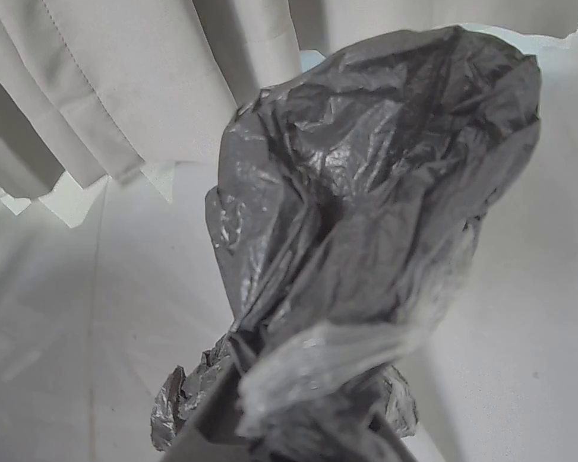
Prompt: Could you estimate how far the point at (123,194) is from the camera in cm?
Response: 27.3 centimetres

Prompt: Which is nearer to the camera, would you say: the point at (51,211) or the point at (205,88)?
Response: The point at (205,88)

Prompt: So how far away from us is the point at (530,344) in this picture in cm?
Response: 14.8 centimetres

